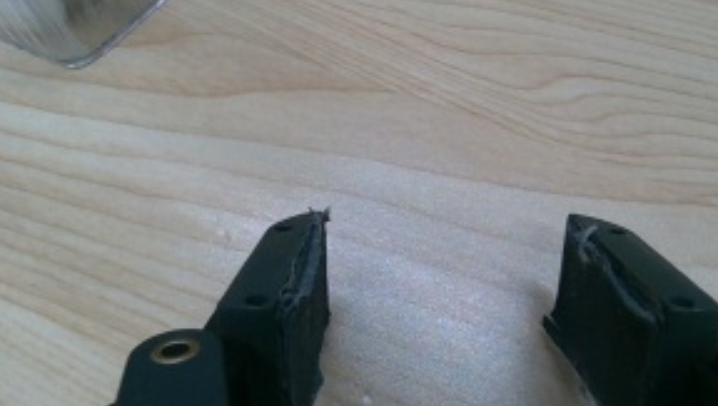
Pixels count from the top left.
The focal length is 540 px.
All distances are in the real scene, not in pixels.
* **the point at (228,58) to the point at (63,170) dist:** 50 mm
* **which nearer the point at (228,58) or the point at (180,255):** the point at (180,255)
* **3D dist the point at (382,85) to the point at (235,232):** 54 mm
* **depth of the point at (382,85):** 143 mm
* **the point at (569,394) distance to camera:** 97 mm
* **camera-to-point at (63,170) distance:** 134 mm
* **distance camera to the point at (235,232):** 121 mm
